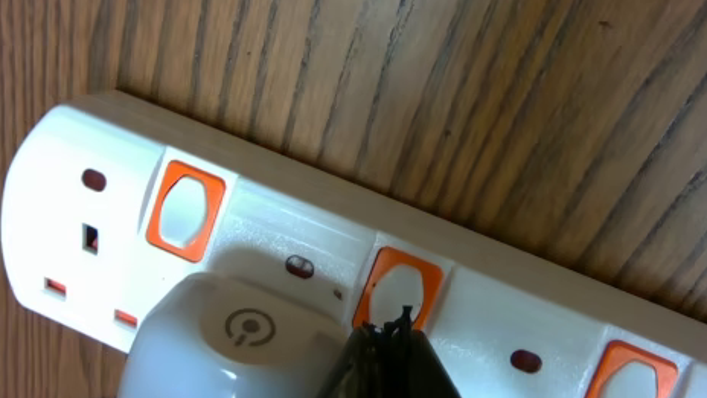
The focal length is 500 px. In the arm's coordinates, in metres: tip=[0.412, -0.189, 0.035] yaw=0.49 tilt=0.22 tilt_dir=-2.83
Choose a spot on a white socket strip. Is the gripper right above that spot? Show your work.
White socket strip: at (89, 270)
Where the gripper would land: (414, 297)
Gap right in the image ≈ -0.086 m
Gap up in the image ≈ -0.005 m, ignoring height (the point only appears above the landing spot because of the viewpoint)
Image right, in the arm's axes = (cos(yaw), sin(yaw)) = (cos(0.49), sin(0.49)) = (0.882, 0.471)
Image up, in the arm's axes = (-sin(yaw), cos(yaw)) = (-0.471, 0.882)
Move = gap right × image right + gap up × image up = -0.086 × (0.882, 0.471) + (-0.005) × (-0.471, 0.882) = (-0.073, -0.045) m
Target = tip + move = (0.412, -0.189) + (-0.073, -0.045) = (0.339, -0.234) m
Length of the move = √((-0.073)² + (-0.045)²) = 0.086 m
Lined up (within 0.02 m)? 0.086 ≥ 0.02, so no
